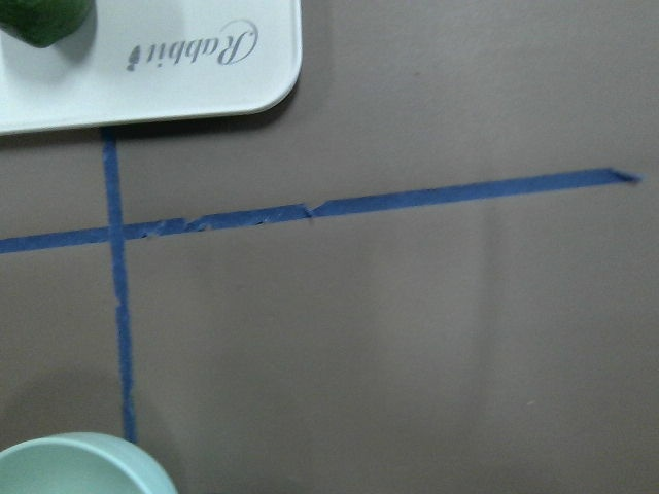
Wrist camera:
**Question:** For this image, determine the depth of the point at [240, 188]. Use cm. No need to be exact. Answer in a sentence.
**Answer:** The camera's distance to the point at [240, 188] comes out to 31 centimetres.

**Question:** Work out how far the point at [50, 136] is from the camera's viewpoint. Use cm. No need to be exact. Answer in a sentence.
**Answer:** The distance from the camera to the point at [50, 136] is 32 centimetres.

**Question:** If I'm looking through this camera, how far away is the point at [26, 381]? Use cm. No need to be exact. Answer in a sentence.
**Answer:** The camera is separated from the point at [26, 381] by 32 centimetres.

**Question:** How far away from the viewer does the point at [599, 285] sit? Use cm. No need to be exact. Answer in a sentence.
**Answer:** In camera coordinates, the point at [599, 285] has a depth of 29 centimetres.

